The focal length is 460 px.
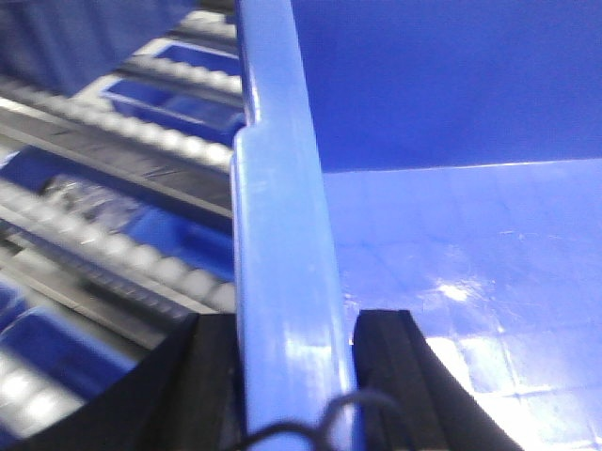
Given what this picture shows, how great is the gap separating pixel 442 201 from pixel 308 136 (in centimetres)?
22.6

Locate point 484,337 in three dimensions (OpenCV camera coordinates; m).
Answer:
(0.116, 0.079, 0.280)

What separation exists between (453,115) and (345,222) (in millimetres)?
95

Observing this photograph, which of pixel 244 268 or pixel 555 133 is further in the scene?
pixel 555 133

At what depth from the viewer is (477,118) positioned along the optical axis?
0.294 metres

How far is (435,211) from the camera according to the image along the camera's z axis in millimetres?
318

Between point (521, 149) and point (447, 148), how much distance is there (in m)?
0.054

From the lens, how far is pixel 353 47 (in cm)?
24.1

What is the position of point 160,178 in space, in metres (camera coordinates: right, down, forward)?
(-0.135, -0.028, 0.483)

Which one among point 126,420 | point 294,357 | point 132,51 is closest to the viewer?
point 126,420

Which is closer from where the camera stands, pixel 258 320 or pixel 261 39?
pixel 258 320

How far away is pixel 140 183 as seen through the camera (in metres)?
0.483

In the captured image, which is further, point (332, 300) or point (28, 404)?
point (28, 404)

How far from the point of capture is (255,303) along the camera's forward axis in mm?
107

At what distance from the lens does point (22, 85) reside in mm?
672

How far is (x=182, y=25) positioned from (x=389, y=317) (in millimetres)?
754

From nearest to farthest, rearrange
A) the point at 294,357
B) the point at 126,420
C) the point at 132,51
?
the point at 126,420
the point at 294,357
the point at 132,51

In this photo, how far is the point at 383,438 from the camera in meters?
0.079

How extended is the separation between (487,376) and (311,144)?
21.3 centimetres

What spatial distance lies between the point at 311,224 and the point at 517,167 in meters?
0.283

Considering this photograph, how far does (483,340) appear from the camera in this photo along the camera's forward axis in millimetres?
279

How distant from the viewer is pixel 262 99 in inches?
4.93

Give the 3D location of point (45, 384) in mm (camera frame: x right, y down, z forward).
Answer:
(-212, 155, 406)
